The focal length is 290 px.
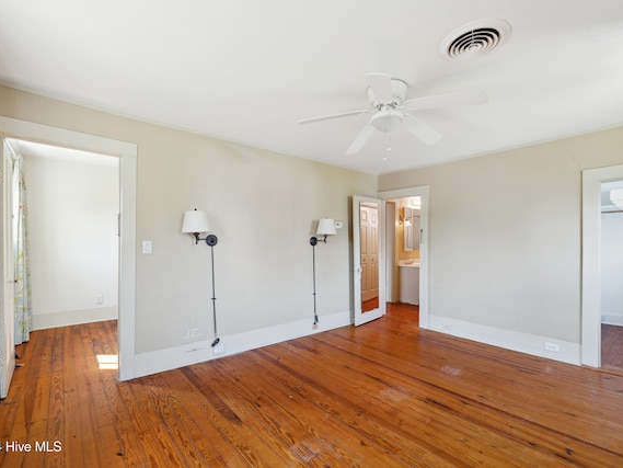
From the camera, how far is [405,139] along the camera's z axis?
340 cm

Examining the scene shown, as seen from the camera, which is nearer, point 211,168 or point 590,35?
point 590,35

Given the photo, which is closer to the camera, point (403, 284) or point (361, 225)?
point (361, 225)

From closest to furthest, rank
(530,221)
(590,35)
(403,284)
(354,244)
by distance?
(590,35) < (530,221) < (354,244) < (403,284)

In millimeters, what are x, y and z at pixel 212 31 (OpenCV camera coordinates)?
(-551, -1134, 1649)

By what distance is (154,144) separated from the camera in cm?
292

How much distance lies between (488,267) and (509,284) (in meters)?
0.30

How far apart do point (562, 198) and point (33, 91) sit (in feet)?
16.7

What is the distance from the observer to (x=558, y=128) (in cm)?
304

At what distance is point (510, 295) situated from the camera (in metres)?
3.61

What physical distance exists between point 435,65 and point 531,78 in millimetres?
759

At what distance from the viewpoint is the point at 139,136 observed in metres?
2.83

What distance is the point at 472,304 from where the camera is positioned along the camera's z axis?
155 inches

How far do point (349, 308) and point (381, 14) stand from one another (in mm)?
3935

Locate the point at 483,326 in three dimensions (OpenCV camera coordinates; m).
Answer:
(2.23, 1.19, 3.82)

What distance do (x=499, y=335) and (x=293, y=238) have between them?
9.44 feet

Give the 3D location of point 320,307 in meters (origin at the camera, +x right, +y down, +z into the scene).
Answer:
(0.13, 1.07, 4.29)

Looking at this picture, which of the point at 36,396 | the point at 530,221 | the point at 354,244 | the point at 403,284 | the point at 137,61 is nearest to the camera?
the point at 137,61

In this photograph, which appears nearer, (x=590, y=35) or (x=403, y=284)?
(x=590, y=35)

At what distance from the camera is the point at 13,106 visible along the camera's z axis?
7.42 feet

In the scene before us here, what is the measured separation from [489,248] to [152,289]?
3986mm

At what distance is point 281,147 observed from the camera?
146 inches

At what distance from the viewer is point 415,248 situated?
21.4 feet
